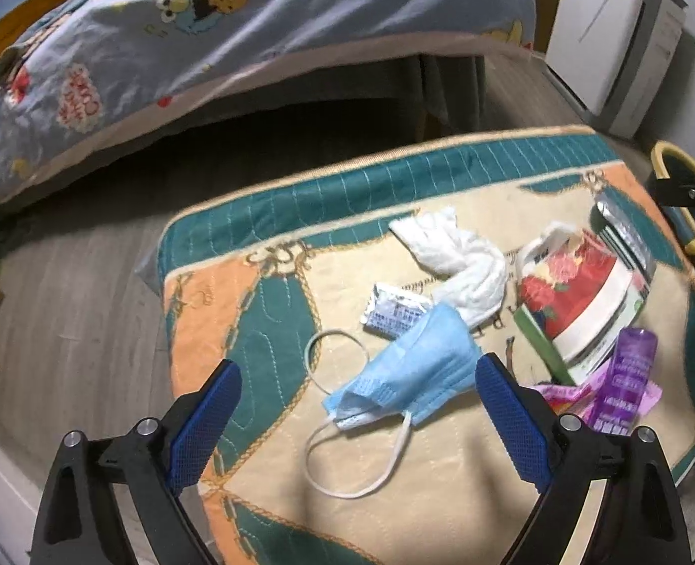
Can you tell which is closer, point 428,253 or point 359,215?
point 428,253

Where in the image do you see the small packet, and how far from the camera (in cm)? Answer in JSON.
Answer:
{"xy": [393, 314], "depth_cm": 19.0}

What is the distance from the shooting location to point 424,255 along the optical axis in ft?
0.684

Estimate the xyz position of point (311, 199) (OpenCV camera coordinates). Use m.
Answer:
(-0.028, -0.065, 0.235)

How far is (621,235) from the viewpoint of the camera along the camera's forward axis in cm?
18.2

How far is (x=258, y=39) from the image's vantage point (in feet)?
1.031

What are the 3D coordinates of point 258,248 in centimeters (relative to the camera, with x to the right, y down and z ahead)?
(-6.8, -2.5, 22.7)

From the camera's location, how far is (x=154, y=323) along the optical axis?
463 mm

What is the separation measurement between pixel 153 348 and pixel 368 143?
57.4cm

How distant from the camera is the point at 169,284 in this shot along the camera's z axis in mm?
221

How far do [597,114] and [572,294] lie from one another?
89.4 cm

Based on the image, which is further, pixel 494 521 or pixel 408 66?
pixel 408 66

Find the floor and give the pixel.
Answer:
[85, 266]

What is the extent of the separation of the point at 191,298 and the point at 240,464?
12.5 centimetres

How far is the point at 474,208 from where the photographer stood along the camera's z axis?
0.232 m

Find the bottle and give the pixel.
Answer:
[625,382]

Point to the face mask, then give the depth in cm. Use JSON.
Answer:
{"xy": [405, 367], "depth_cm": 14.8}

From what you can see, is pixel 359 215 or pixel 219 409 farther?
pixel 359 215

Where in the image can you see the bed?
[210, 21]

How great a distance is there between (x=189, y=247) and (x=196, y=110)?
0.368m

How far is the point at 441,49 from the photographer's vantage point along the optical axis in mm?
299

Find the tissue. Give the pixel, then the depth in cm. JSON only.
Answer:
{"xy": [460, 256], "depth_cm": 20.1}

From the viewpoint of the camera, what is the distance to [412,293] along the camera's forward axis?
203mm
